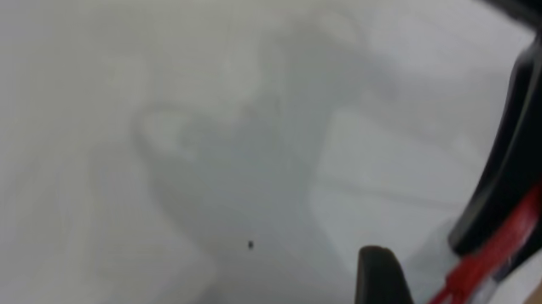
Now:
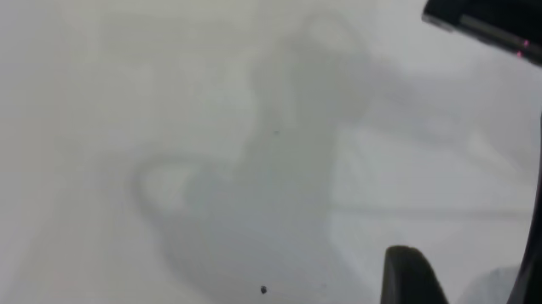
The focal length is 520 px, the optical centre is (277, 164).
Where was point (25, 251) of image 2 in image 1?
[36, 179]
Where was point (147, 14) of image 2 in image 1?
out of view
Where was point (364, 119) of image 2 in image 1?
[361, 106]
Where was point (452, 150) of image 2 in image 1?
[439, 146]
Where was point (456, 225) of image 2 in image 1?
[436, 214]
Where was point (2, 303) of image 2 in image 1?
[9, 223]
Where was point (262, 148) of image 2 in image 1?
[265, 119]
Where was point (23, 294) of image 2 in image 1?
[30, 218]
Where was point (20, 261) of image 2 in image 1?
[31, 188]
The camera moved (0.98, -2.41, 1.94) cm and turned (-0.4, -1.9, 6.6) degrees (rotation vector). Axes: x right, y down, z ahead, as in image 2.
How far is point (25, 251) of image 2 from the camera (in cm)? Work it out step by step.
Match in image 1: (36, 179)
Lens distortion: small
With the camera's turn undone = (36, 179) rotated by (0.4, 1.9, -6.6) degrees = (60, 201)
Disparity in y = 201 - 251 = -50 px
Pixels from centre = 201 - 164 = 37 px
Depth = (focal length × move down - pixels from centre × move ahead) / disparity = (520 × (-2.41) - 37 × 1.94) / (-50) = (-1253.2 - 71.78) / (-50) = -1324.98 / (-50) = 26.5 cm
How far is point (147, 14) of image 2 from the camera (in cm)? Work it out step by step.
Match in image 1: out of view, so can't triangulate
Estimated depth ≈ 36.4 cm
